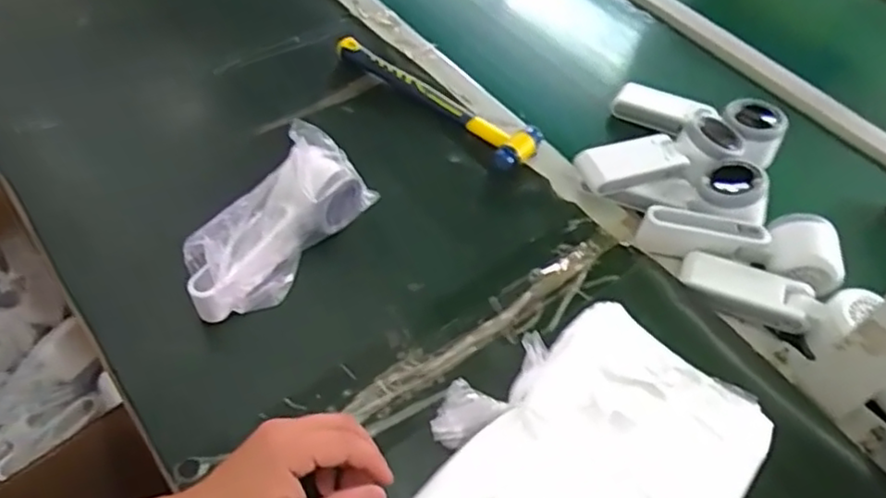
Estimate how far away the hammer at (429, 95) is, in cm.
68.3
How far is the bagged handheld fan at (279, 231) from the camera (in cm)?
53.8
